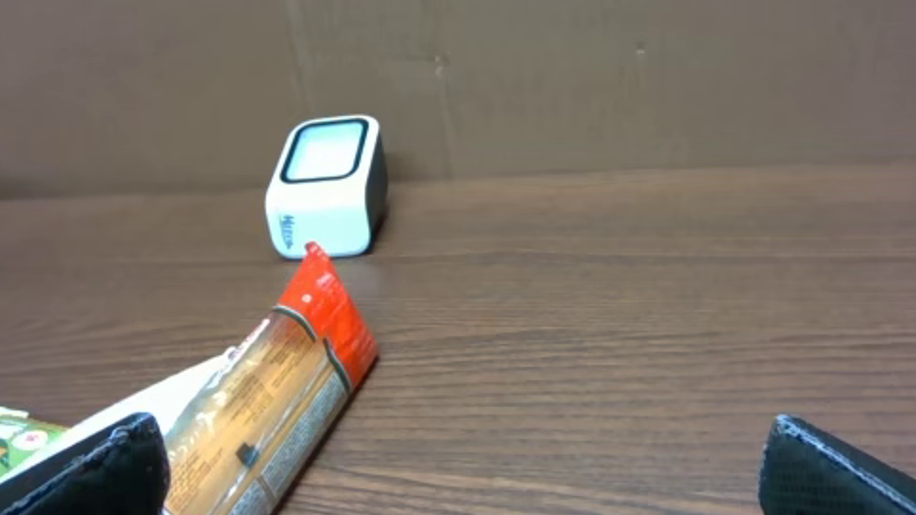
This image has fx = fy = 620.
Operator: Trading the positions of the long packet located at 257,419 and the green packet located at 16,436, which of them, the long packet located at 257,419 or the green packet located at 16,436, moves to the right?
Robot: the green packet
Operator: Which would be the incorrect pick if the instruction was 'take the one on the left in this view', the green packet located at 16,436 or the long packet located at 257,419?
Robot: the long packet
